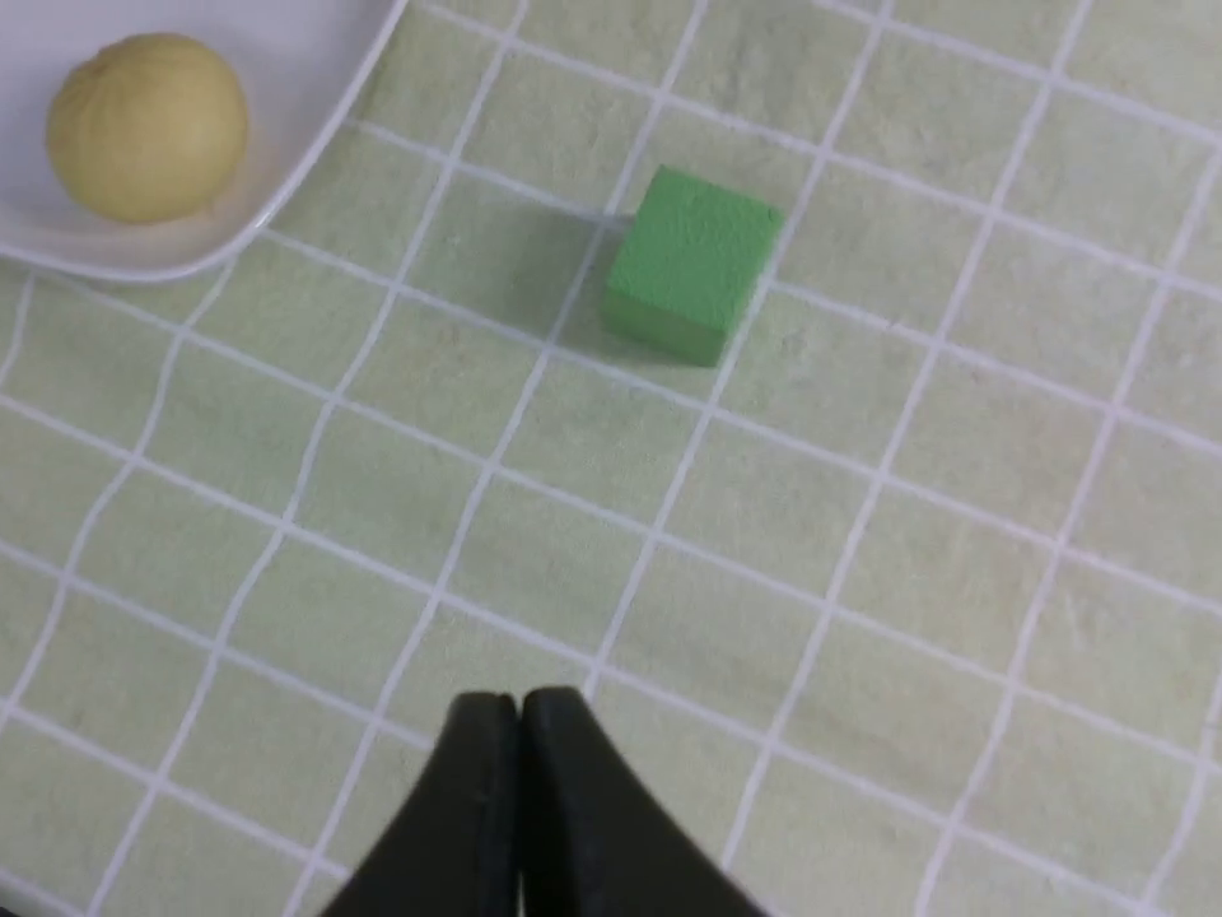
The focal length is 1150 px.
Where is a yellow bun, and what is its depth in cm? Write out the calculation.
Location: (149, 110)
Endpoints: (47, 141), (247, 116)
Size in the image = sqrt((247 - 47)^2 + (141 - 116)^2) = 202 px
Physical size ≈ 5.4 cm
Depth = focal length * physical size / size in the image = 1150 * 5.4 / 202 = 30.7 cm
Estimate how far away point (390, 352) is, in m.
0.336
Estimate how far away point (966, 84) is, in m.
0.327
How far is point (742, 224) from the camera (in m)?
0.292
